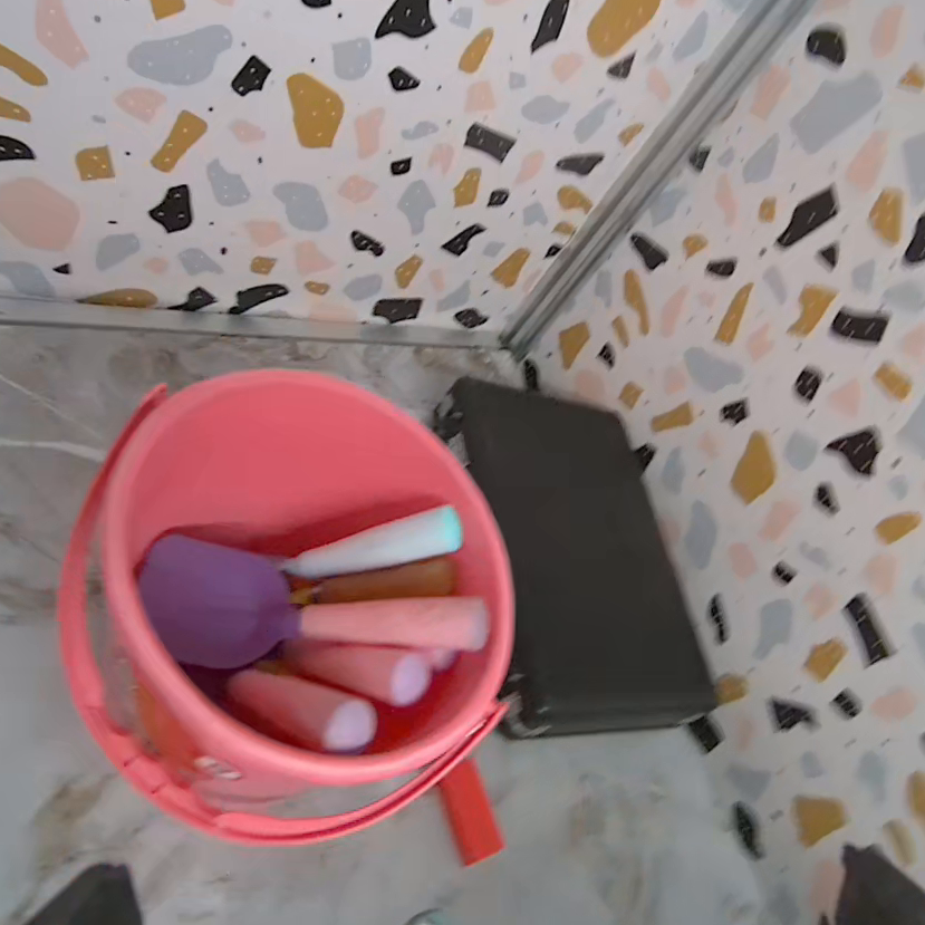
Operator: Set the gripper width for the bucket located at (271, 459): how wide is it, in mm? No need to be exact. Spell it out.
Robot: two hundred twenty-six millimetres
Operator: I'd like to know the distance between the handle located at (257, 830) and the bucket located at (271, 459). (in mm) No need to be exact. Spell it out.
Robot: one hundred ninety millimetres
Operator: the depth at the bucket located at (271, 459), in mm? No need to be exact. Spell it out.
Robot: four hundred forty-nine millimetres
